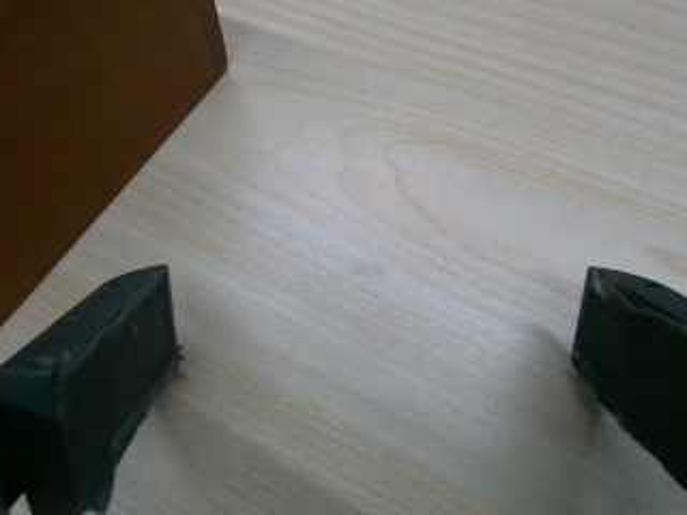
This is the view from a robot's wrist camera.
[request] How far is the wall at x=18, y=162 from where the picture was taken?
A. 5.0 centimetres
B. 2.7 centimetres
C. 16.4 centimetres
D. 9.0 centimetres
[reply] D
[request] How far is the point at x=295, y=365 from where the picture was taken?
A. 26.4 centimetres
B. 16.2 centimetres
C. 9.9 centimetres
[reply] C
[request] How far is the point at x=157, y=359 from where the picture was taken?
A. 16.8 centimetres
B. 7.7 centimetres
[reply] B
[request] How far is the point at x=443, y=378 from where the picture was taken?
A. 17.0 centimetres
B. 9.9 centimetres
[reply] B
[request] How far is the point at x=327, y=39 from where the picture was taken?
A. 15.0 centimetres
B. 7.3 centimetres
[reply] A
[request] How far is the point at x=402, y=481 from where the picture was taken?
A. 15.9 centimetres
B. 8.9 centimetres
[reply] B
